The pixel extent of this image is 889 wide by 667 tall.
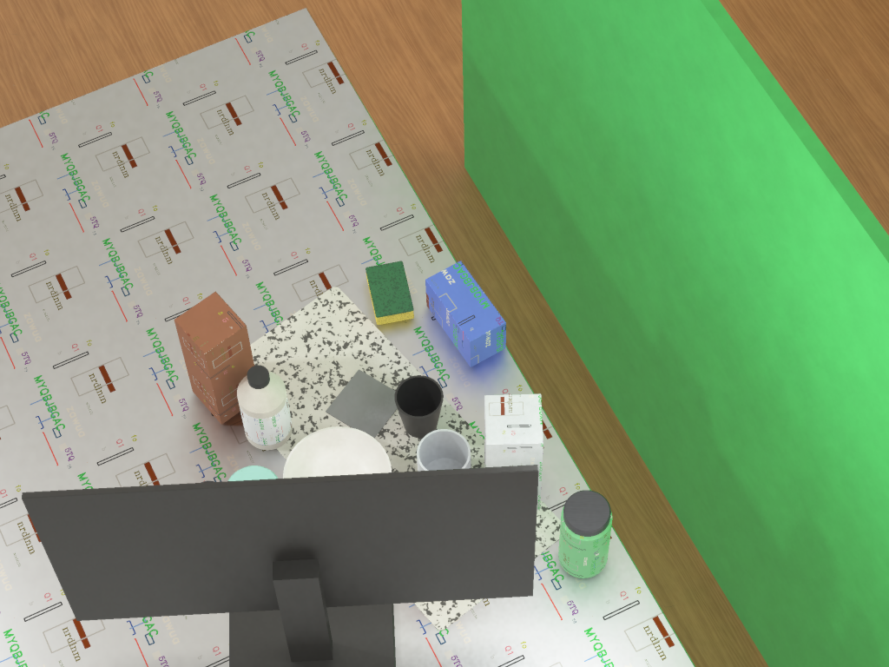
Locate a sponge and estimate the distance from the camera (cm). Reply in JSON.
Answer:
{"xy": [390, 293], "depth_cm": 298.3}

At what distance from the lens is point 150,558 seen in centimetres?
247.6

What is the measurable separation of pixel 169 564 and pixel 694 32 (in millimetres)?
928

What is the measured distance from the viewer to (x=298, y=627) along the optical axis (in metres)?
2.618

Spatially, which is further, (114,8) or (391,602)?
(114,8)

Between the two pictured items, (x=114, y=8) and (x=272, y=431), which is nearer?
(x=272, y=431)

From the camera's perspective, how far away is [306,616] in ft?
8.490

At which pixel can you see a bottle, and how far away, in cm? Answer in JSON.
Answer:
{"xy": [264, 408], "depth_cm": 279.0}

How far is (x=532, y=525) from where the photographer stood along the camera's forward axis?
96.47 inches

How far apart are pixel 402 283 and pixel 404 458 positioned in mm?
271

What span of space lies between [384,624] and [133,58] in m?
1.689

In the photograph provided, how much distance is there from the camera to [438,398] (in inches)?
112.47

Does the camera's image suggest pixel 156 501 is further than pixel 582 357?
No

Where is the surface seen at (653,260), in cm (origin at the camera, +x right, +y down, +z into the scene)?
(31.4, -11.0, 310.1)

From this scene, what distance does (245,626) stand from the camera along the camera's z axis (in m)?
2.746

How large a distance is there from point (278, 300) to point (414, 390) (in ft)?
0.902

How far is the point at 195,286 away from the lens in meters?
3.028

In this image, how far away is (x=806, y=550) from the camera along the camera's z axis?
2992mm

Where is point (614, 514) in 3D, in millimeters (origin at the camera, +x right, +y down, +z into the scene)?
(291, 311, 3536)
